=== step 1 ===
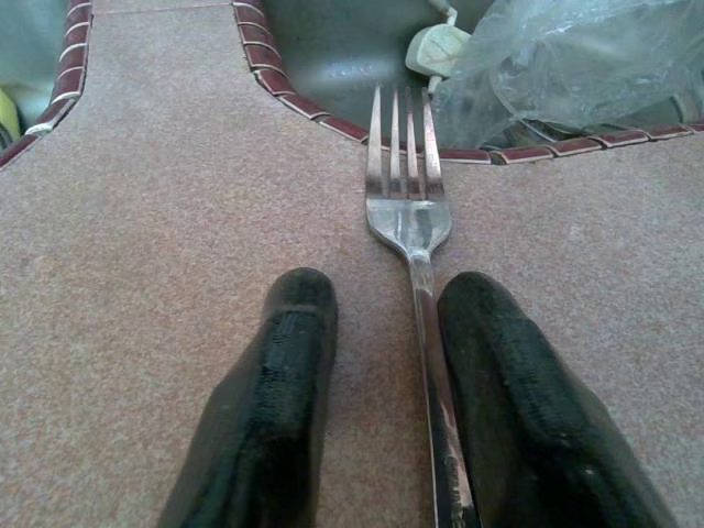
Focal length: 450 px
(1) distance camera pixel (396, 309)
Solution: about 104 mm
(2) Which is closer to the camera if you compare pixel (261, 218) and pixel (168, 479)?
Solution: pixel (168, 479)
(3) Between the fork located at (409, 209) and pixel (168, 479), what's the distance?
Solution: about 85 mm
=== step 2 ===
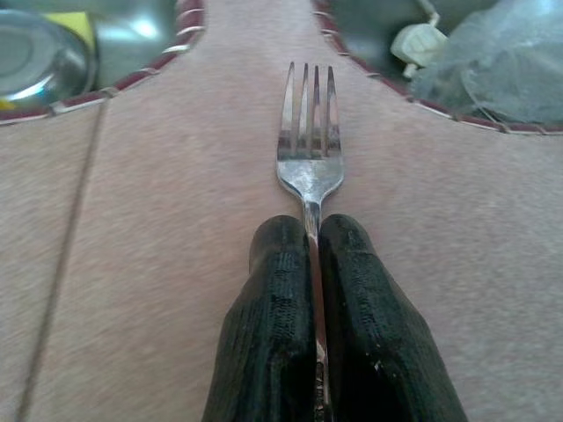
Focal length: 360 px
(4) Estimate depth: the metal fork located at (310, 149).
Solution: about 128 mm
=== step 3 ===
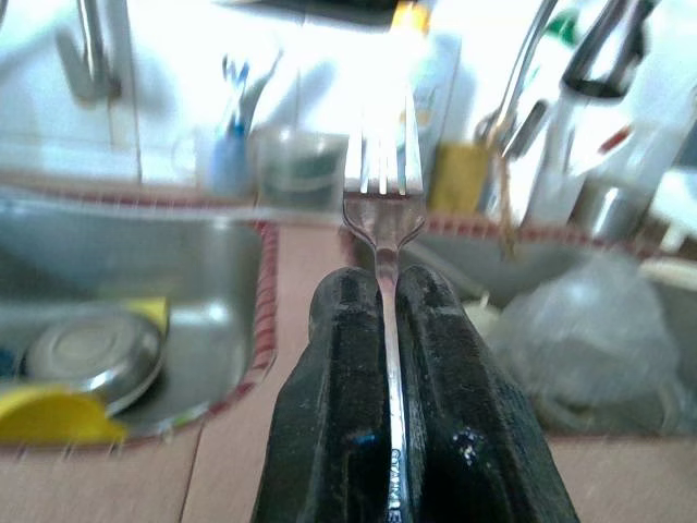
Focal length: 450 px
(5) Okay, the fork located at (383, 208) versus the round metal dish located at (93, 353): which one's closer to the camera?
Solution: the fork
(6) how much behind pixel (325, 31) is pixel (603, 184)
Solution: about 80 mm
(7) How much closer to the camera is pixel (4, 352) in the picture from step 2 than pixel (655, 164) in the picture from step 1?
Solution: 59 mm
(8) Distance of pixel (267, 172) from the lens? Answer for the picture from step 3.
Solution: about 453 mm
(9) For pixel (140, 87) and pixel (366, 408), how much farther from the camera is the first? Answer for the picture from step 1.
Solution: about 67 mm
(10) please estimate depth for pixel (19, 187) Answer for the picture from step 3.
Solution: about 470 mm
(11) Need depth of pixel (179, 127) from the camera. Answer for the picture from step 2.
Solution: about 127 mm
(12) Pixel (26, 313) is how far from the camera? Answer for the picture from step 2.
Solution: about 87 mm
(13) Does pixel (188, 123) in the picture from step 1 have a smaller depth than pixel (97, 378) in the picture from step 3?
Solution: yep
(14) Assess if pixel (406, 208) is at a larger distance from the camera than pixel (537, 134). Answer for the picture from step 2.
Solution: nope
